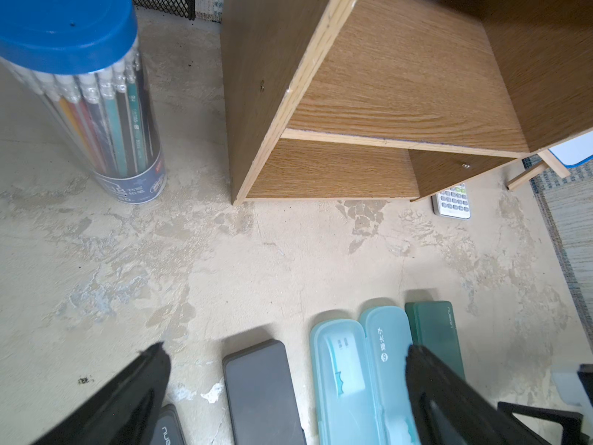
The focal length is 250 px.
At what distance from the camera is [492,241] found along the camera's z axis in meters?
0.499

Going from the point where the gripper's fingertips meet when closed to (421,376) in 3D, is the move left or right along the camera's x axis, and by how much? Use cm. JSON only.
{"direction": "right", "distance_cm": 4.6}

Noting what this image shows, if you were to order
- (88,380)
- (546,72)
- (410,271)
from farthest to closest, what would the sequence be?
(410,271) → (546,72) → (88,380)

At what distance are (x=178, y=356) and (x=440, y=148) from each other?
328mm

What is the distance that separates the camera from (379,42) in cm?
23.2

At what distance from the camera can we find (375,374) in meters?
0.324

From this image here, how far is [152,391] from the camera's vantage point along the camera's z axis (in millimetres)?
80

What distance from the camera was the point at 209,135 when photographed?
33.3cm

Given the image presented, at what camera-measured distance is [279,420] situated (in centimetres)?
26.1

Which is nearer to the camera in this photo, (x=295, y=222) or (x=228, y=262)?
(x=228, y=262)

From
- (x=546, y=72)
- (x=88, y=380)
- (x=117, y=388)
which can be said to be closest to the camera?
(x=117, y=388)

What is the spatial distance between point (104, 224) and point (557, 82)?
50.2 cm

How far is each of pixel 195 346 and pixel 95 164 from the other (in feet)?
0.633

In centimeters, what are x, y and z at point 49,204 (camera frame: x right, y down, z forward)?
(-25.6, -1.8, 25.0)

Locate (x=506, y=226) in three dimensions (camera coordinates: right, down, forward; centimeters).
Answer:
(43.8, 0.6, 52.9)

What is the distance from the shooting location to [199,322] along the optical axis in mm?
277

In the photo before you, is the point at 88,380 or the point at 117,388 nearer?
the point at 117,388

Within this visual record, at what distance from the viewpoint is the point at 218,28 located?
15.01 inches

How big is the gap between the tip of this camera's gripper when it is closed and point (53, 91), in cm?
16.6

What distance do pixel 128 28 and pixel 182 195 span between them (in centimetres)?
19.9

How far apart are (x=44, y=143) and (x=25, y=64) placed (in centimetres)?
21.8

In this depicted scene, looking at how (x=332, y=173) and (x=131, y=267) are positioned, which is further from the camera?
(x=332, y=173)

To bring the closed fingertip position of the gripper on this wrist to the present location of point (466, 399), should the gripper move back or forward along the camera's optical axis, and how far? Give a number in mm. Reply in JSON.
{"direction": "back", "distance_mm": 24}

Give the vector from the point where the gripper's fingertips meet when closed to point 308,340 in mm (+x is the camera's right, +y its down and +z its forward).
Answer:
(16, 91, 223)

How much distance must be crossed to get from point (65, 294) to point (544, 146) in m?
0.521

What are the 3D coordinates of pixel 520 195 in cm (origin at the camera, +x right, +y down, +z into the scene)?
(51.1, -5.9, 57.9)

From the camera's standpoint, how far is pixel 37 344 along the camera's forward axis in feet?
0.737
